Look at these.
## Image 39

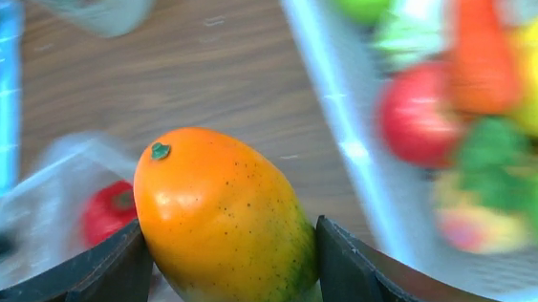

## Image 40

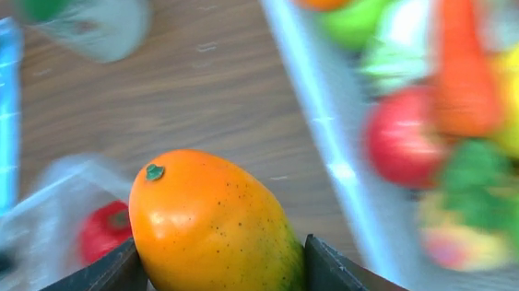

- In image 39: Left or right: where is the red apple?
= right
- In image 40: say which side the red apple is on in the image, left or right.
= right
